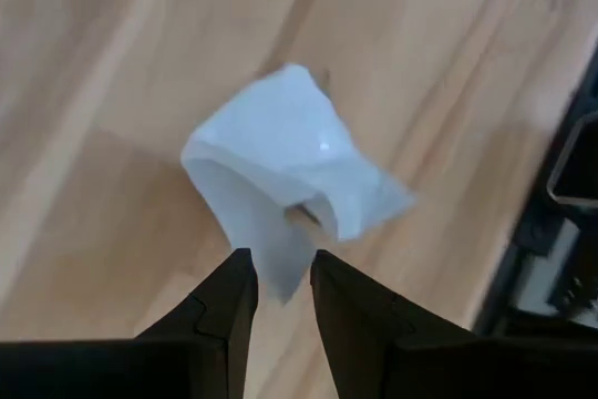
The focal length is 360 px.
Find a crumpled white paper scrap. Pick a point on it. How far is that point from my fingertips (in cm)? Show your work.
Where the fingertips would meet: at (285, 265), depth ≈ 11.0 cm
Crumpled white paper scrap: at (282, 183), depth ≈ 13.4 cm
Ahead = object depth − fingertip depth = 13.4 − 11.0 = 2.4 cm
Right of the fingertips ≈ 0.1 cm
Down from the fingertips ≈ -2.6 cm
Distance = √(ahead² + right² + down²) = √(2.4² + 0.1² + (-2.6)²) = 3.5 cm
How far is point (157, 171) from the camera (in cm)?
12.8
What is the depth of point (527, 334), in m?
0.164
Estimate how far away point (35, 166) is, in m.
0.119
